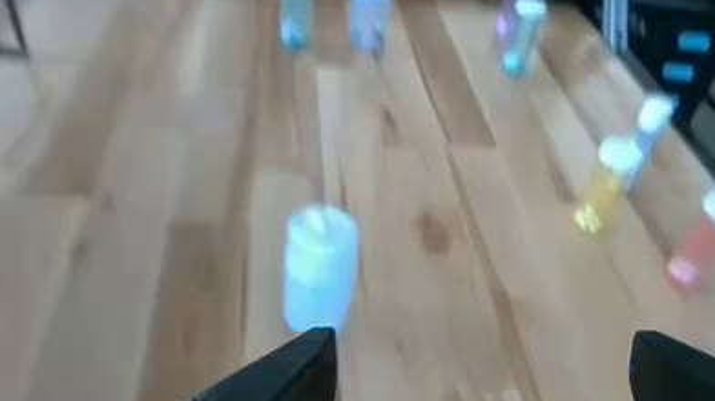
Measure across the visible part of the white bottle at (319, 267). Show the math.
Actual span: about 3.2 cm
Opposite edges: (286, 266), (357, 270)
Span in the image = sqrt((357 - 286)^2 + (270 - 266)^2) = 71 px
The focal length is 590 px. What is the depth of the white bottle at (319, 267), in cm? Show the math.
Depth = focal length * actual span / span in the image = 590 * 3.2 / 71 = 26.6 cm
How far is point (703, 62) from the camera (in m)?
0.782
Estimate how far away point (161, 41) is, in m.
0.468
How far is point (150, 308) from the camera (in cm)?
28.9
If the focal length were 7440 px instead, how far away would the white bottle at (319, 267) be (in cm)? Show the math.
Depth = focal length * actual span / span in the image = 7440 * 3.2 / 71 = 335.3 cm
